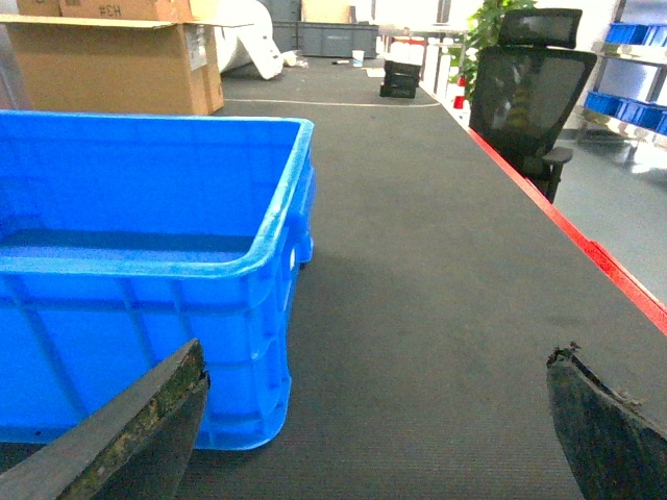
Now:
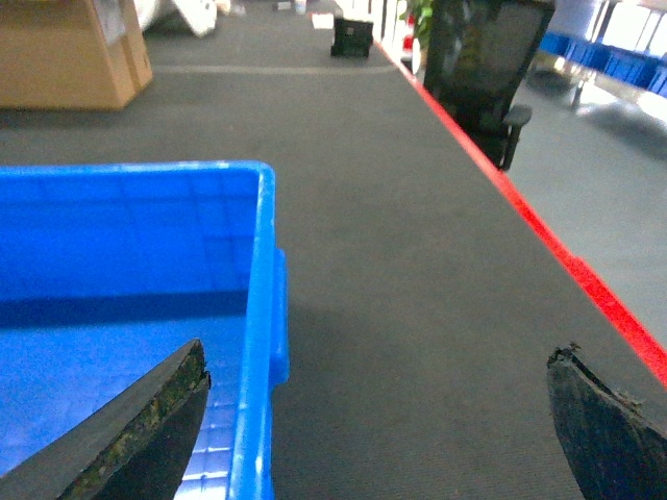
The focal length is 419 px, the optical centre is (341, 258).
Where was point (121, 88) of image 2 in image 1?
[197, 104]
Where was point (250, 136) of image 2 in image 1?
hidden
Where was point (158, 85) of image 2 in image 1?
[227, 110]
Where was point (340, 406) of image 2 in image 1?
[353, 319]
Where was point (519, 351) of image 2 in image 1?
[523, 298]
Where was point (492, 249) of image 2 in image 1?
[510, 230]
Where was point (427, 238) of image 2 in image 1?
[449, 218]
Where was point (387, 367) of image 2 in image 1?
[398, 298]
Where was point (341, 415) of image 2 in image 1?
[353, 324]
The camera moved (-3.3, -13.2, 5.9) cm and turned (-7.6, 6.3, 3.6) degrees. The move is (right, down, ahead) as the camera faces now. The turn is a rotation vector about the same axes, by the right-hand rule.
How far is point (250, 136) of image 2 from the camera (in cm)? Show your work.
Match in image 1: hidden, so can't triangulate
Depth: about 88.0 cm
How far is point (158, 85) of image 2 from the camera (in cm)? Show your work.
Match in image 1: (227, 110)
Lens distortion: small
Without the rotation = (227, 110) rotated by (7.6, -6.3, -3.6) degrees = (155, 46)
Parallax in y = 46 - 85 = -39 px
Pixels from centre = 46 - 258 = -212 px
Depth = (focal length * move down - pixels from centre * move ahead) / parallax = (419 * (-13.2) - (-212) * 5.9) / (-39) = (-5530.8 - (-1250.8)) / (-39) = -4280 / (-39) = 109.7 cm
